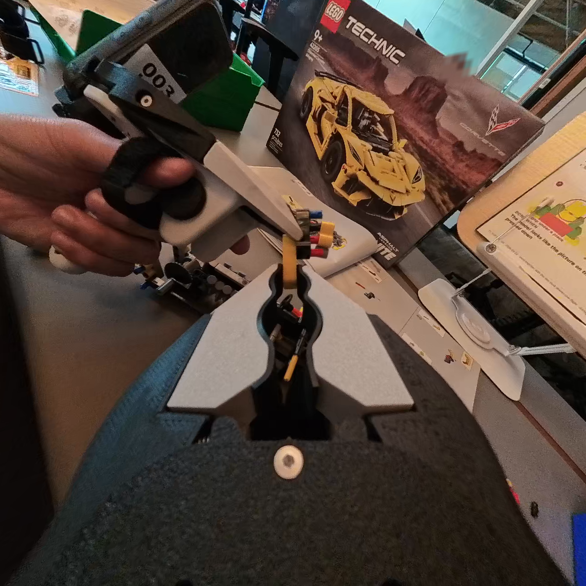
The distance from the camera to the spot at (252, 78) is 478 mm.
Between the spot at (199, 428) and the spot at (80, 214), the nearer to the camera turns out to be the spot at (199, 428).
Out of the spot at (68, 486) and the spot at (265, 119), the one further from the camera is the spot at (265, 119).
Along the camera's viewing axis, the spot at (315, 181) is 496 mm out.
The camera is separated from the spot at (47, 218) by 149 mm.
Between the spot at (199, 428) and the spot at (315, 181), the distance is 512 mm.
